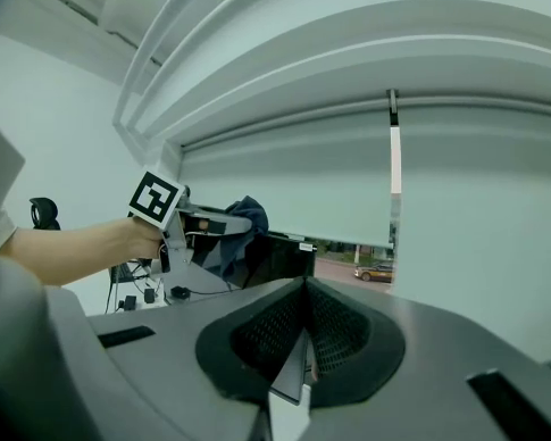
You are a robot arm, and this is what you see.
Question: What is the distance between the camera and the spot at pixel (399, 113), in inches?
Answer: 19.6in

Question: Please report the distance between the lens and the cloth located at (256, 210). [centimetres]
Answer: 31.3cm

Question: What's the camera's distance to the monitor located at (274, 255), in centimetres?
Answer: 29.8cm

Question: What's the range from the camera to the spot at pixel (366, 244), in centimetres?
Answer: 58.7cm

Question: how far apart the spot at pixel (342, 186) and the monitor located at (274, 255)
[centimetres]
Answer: 48.5cm

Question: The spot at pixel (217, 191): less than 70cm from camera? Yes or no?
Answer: No

